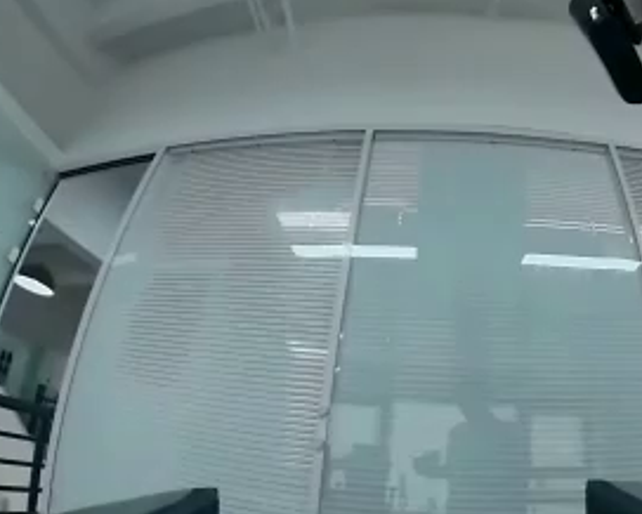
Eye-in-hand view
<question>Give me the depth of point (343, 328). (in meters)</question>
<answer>1.137 meters</answer>
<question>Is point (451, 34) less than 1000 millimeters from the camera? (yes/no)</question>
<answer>no</answer>
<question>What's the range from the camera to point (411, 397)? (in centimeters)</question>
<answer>96.2 centimeters</answer>
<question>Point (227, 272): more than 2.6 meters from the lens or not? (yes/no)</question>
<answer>no</answer>
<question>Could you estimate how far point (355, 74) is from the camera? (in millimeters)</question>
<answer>1860 millimeters</answer>
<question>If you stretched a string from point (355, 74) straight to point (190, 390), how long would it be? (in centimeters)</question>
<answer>168.8 centimeters</answer>
